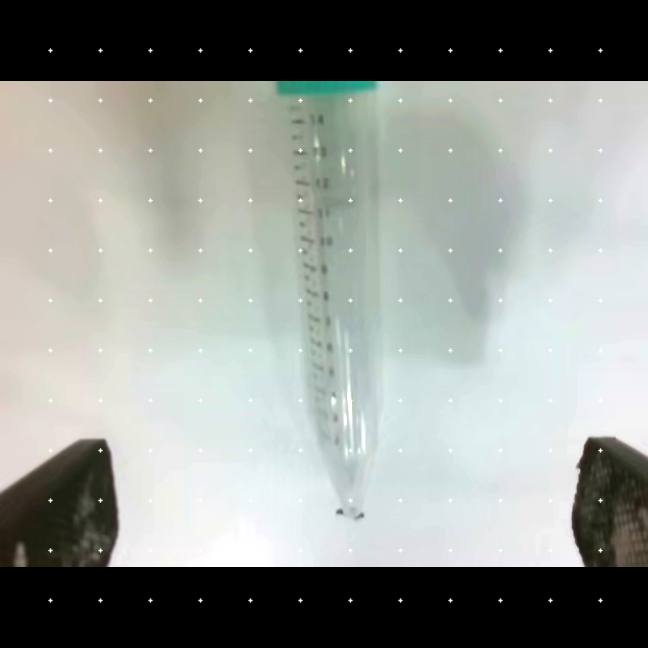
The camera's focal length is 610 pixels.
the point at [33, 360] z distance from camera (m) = 0.163
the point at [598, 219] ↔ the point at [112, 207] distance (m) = 0.116
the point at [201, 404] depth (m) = 0.168
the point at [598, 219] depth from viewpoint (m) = 0.149
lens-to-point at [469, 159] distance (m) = 0.144
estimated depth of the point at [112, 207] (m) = 0.149
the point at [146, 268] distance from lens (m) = 0.155
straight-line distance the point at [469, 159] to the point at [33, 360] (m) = 0.121
